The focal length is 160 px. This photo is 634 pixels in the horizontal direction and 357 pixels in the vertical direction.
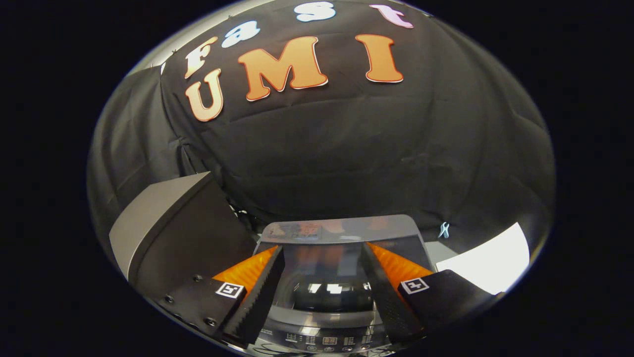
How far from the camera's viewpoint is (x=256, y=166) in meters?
0.858

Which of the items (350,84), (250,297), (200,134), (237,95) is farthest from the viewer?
(200,134)

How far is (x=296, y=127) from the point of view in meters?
0.666

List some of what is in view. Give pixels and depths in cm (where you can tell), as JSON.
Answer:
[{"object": "grey box-shaped cabinet", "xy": [163, 223]}, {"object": "control panel", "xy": [324, 341]}, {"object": "small pale clip", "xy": [444, 229], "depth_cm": 90.2}, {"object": "washing machine", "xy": [342, 229]}]

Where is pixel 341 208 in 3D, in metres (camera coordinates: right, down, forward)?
(0.115, 0.151, 0.928)

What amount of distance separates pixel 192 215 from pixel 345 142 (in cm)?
63.3

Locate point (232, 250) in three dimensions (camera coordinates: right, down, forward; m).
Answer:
(-0.198, 0.165, 0.295)

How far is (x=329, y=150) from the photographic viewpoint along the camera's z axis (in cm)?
71.5

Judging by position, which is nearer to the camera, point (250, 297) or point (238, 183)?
point (250, 297)

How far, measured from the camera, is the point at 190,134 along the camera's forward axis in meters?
0.796

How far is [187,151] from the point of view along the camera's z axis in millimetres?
854

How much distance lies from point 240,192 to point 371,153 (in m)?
0.939

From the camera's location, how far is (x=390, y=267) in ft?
0.324

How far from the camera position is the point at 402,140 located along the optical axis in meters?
0.636

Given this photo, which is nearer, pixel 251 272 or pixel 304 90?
pixel 251 272

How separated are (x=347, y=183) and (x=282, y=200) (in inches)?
17.06

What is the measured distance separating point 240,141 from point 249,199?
0.541m

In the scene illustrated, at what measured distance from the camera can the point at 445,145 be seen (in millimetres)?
602
